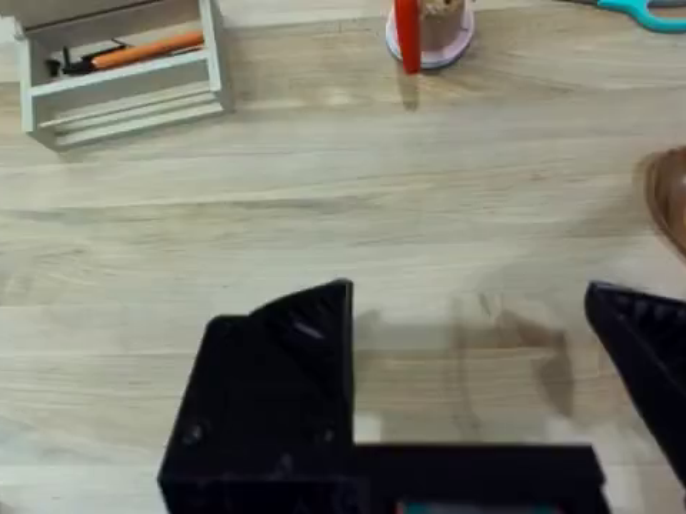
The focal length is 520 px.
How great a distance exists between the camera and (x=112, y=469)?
1.442ft

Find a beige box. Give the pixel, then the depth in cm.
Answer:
[122, 64], 51.9 cm

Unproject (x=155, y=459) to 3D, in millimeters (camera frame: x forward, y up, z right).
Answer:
(437, -169, -157)

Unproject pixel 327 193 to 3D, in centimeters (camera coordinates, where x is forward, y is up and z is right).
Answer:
(47.6, 5.8, -1.4)

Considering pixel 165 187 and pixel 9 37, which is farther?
pixel 9 37

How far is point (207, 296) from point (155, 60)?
22.2 centimetres

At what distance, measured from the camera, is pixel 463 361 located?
0.427m

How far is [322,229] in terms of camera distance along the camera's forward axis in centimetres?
46.9

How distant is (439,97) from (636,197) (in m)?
0.195

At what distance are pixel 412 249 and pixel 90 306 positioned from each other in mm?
295

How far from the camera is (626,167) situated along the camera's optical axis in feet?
1.477

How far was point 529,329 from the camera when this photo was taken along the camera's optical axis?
0.427 metres

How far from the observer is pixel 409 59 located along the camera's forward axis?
1.314ft

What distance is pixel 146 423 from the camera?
44.5cm

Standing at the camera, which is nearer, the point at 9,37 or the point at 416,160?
the point at 416,160

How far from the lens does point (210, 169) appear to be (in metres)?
0.496

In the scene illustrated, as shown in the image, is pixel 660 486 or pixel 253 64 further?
pixel 253 64

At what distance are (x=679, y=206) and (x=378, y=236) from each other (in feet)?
0.815
